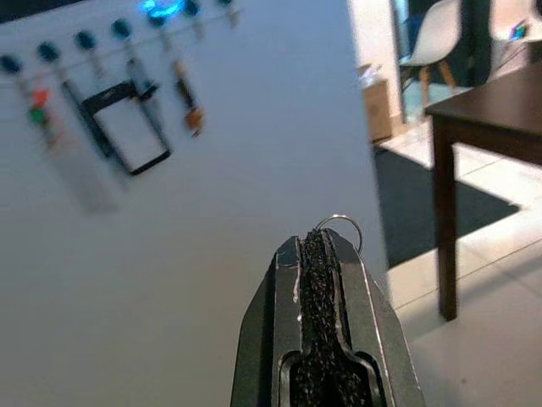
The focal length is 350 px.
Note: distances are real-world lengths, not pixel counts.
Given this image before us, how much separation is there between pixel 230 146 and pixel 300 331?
13.58 inches

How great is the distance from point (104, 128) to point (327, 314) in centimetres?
35.8

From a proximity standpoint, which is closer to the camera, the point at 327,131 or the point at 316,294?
the point at 316,294

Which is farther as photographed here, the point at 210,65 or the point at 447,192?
the point at 447,192

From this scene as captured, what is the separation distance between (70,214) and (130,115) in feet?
0.43

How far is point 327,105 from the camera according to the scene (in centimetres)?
41.1

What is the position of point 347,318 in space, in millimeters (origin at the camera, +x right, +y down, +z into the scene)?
(15, 23, 69)

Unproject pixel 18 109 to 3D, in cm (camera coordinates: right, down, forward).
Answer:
(-25.1, -9.1, 33.3)

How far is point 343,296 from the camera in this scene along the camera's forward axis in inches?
2.93

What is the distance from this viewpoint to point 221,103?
0.37 meters

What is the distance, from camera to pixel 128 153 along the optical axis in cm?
37.1

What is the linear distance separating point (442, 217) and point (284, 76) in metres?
0.66

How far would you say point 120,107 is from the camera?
354mm

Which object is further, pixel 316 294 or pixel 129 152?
pixel 129 152

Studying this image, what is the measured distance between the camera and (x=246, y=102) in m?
0.38

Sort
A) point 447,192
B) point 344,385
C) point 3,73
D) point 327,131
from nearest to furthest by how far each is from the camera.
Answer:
1. point 344,385
2. point 3,73
3. point 327,131
4. point 447,192

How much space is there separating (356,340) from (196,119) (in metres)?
0.35

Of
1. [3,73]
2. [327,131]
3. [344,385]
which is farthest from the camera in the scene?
[327,131]

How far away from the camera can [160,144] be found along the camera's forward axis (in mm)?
376

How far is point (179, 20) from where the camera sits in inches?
13.25

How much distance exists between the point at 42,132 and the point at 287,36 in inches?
10.72

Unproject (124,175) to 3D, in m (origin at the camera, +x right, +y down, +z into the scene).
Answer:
(-0.168, -0.031, 0.381)

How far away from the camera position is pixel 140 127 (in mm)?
366
